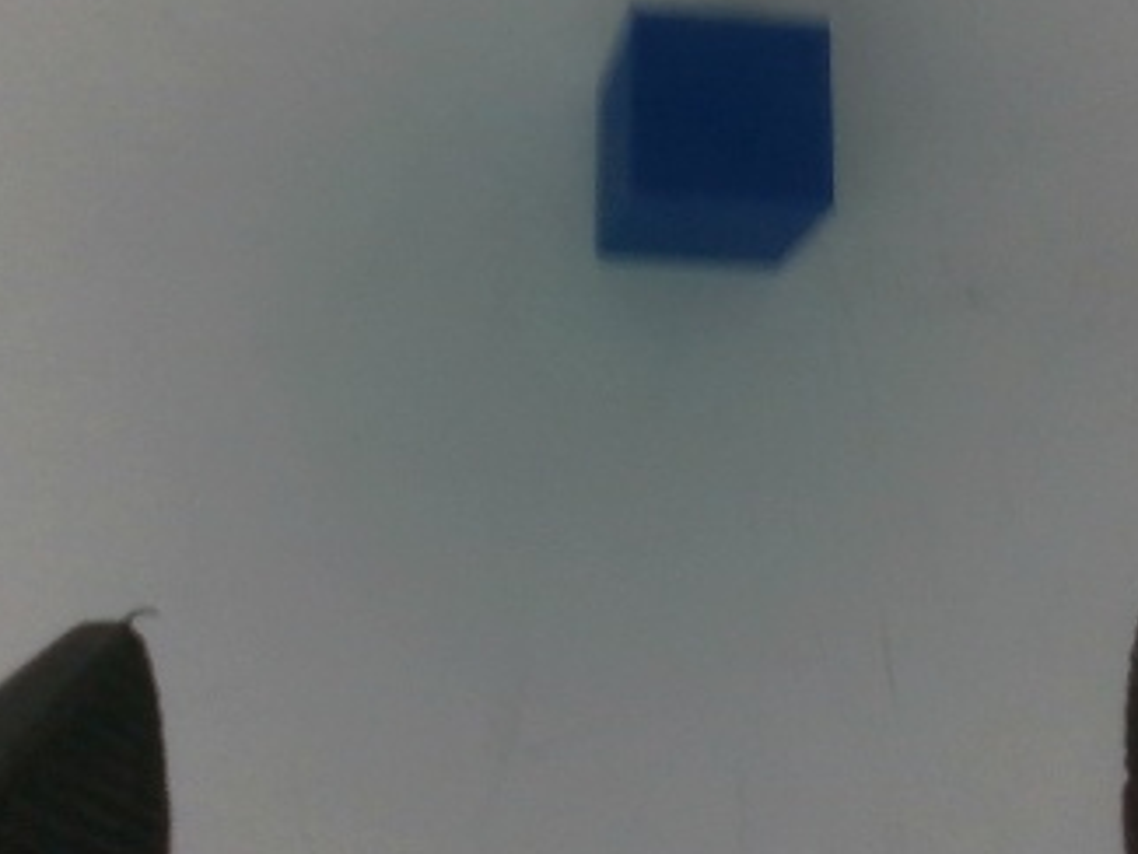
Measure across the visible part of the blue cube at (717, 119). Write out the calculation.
True size ≈ 6.3 cm
Endpoints: (709, 261), (724, 13)
Apparent size = √((724 - 709)² + (261 - 13)²) = 248 px
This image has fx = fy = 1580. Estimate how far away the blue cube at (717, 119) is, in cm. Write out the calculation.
Distance = focal length × true size / apparent size = 1580 × 6.3 / 248 = 40.1 cm
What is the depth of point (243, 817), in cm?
37.4
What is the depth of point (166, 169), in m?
0.412
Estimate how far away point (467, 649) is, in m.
0.391
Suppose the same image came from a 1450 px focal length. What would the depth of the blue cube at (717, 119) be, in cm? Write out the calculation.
Distance = focal length × true size / apparent size = 1450 × 6.3 / 248 = 36.8 cm
